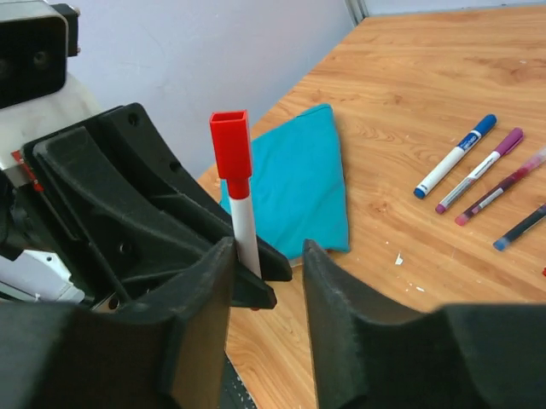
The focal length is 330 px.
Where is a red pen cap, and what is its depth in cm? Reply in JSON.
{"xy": [230, 132], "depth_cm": 11.5}
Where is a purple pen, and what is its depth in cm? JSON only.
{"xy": [539, 158], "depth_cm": 35.8}
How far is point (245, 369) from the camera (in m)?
0.391
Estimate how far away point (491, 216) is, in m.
0.354
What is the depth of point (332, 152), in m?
0.510
